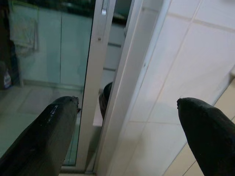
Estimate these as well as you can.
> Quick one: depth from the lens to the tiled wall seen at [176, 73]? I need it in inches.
The tiled wall seen at [176, 73] sits about 15.0 in away.
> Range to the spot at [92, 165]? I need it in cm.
Estimated at 82.0 cm.
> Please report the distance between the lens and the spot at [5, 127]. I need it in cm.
About 87.8 cm from the camera.
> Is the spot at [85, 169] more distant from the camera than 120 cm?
No
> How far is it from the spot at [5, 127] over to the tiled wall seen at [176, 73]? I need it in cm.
Somewhere around 100.5 cm.
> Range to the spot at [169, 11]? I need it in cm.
About 30.6 cm from the camera.
